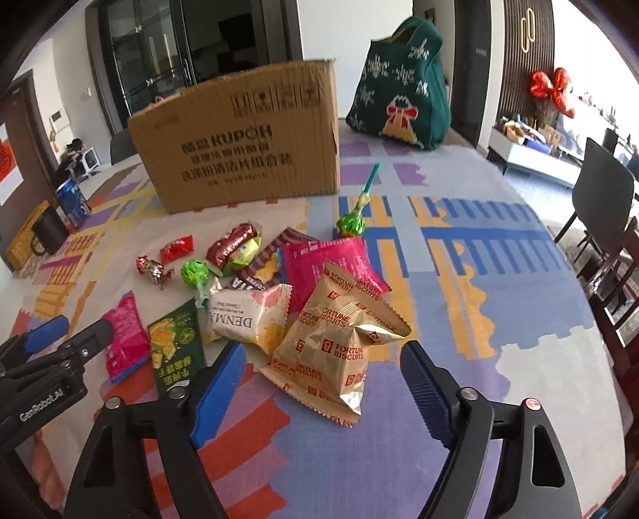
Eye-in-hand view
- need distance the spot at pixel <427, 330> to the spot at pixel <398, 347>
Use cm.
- 2.6 cm
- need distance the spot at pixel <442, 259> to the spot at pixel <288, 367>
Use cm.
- 15.6 cm
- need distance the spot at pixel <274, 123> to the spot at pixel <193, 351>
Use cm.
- 20.6 cm
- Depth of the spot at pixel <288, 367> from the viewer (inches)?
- 5.5 in
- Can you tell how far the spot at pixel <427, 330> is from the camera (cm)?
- 16.0 cm
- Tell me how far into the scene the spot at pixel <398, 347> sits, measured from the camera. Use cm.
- 15.5 cm
